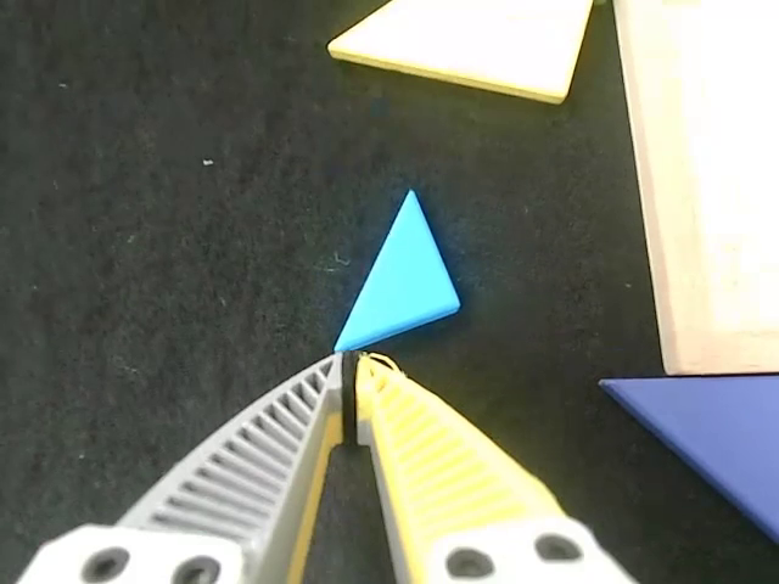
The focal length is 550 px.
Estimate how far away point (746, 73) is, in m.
0.151
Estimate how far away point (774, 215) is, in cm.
14.3
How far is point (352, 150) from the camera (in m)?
0.156
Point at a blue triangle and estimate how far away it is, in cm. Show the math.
Location: (402, 285)
Edges: (371, 269), (457, 310)
Size in the image = sqrt((457 - 371)**2 + (310 - 269)**2) = 95 px
True size ~ 2.4 cm
Depth = focal length * true size / size in the image = 550 * 2.4 / 95 = 13.9 cm
